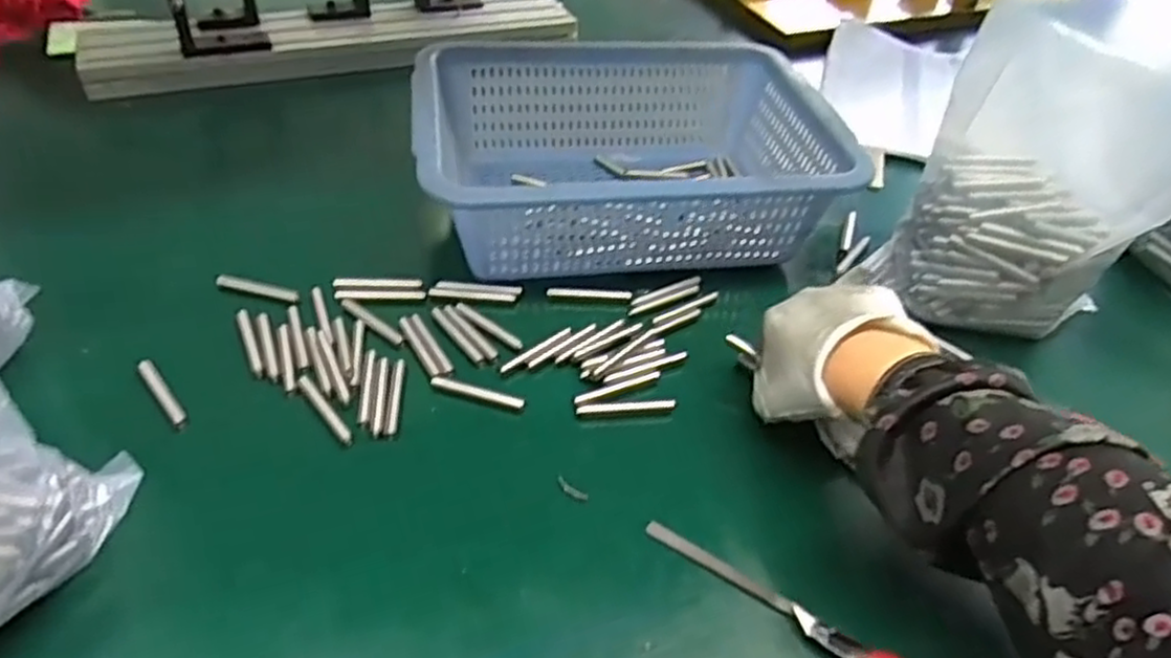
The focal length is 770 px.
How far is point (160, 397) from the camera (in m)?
0.44
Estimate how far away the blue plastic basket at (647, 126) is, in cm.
58.6
